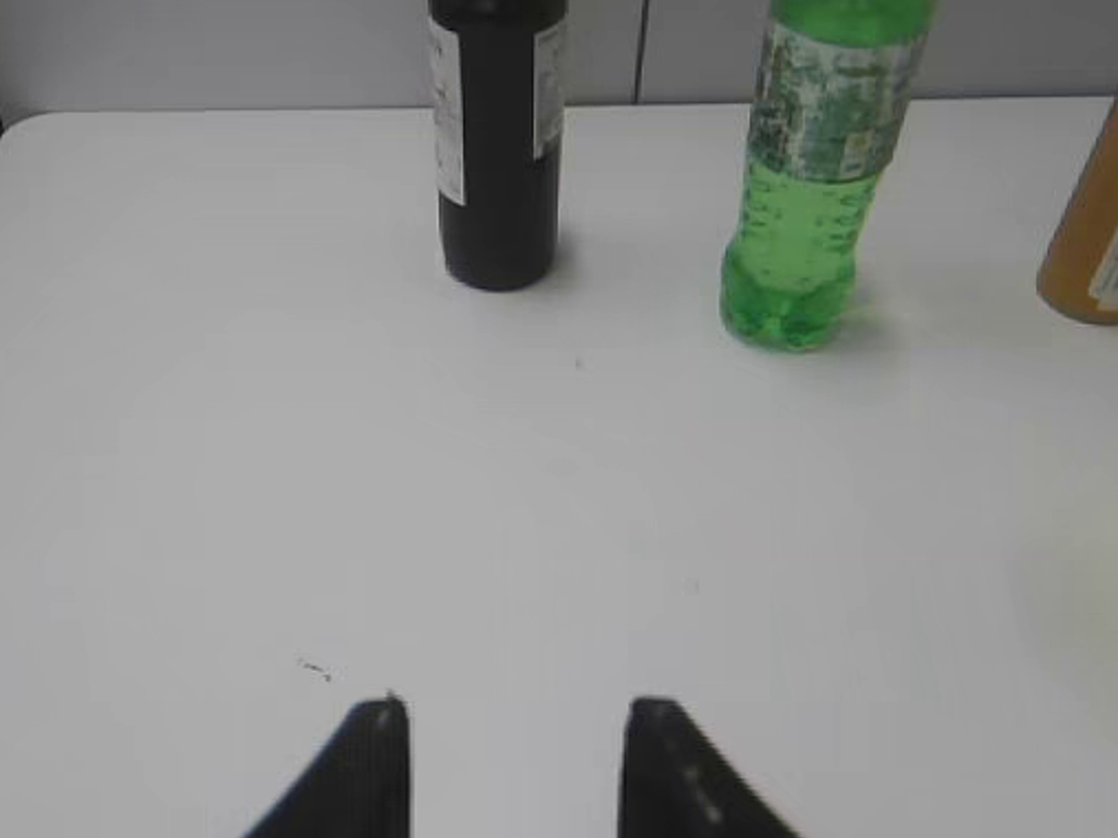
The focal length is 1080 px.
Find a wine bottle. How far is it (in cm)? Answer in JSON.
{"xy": [495, 45], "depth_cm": 44.7}
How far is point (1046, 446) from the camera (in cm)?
46.0
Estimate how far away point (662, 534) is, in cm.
42.3
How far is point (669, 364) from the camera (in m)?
0.492
